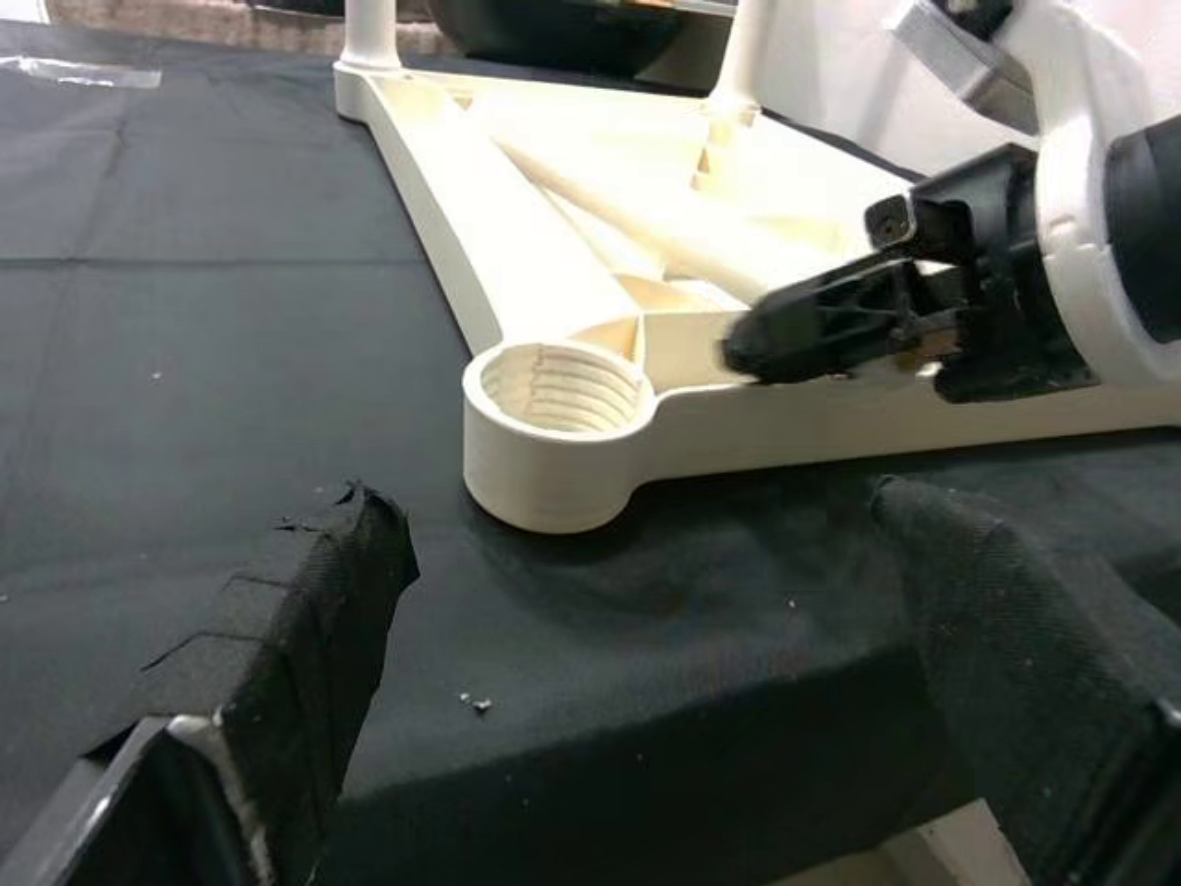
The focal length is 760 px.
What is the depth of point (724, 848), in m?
0.195
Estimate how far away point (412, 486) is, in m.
0.223
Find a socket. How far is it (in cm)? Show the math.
Pixel: (556, 395)
Opposite edges: (478, 380), (650, 399)
Span in pixels = sqrt((650 - 478)^2 + (399 - 380)^2) = 173 px
True span: about 5.1 cm
Distance = focal length * true span / span in pixels = 760 * 5.1 / 173 = 22.4 cm
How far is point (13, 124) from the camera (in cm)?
41.7
